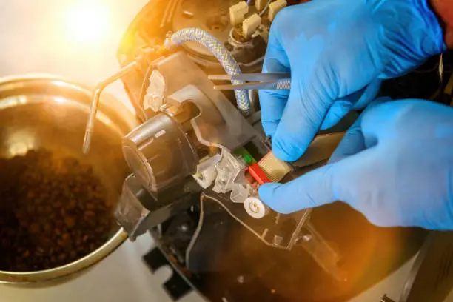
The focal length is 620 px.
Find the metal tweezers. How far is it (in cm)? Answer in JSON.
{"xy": [254, 81], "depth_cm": 37.5}
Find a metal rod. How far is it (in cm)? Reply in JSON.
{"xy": [96, 101], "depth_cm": 42.8}
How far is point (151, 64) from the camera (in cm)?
39.7
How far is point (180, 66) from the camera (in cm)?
39.5
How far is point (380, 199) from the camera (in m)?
0.336
